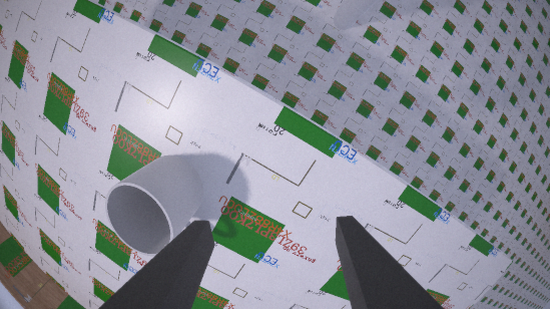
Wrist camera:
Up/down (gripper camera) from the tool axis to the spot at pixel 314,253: down
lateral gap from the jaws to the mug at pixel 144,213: left 18.1 centimeters
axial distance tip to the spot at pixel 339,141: 18.9 centimeters
